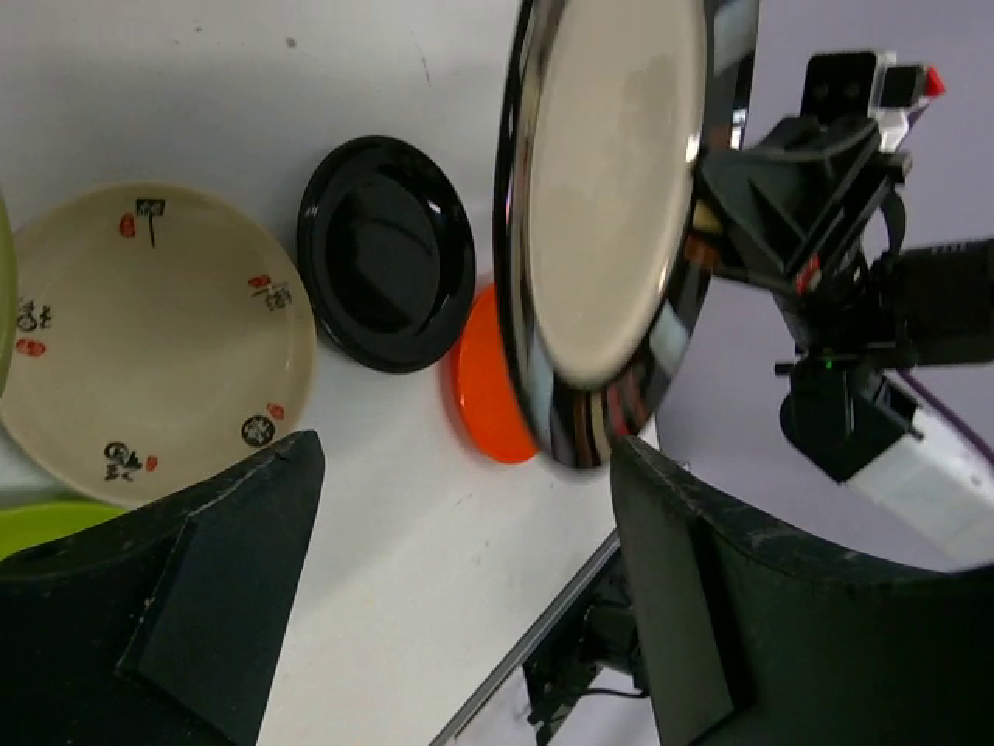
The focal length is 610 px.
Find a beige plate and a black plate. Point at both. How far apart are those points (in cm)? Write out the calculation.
Beige plate: at (163, 348), depth ≈ 29.5 cm
Black plate: at (384, 237), depth ≈ 39.8 cm
Offset in the image plane ≈ 12.0 cm
Depth offset = 39.8 - 29.5 = 10.3 cm
Straight-line distance = √(offset in the image plane² + depth offset²) = √(12.0² + 10.3²) = 15.8 cm
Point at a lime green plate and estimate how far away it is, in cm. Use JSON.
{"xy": [36, 524], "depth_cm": 24.7}
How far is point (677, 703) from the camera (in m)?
0.098
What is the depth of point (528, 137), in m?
0.156
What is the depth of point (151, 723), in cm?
7.9
